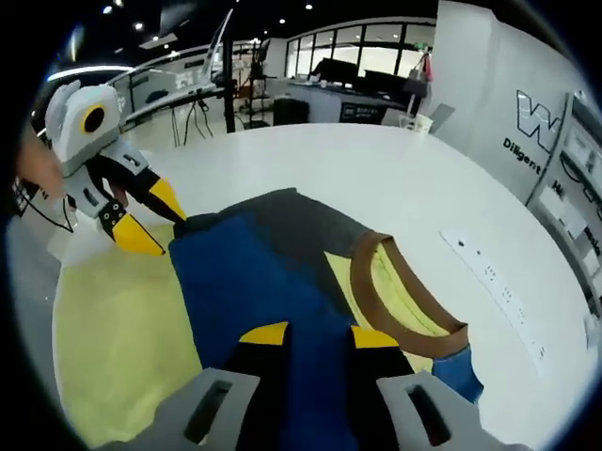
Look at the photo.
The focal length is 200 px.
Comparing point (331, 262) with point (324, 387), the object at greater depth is point (331, 262).
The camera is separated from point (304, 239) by 7 in.
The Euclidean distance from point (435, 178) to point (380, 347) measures 15 in.
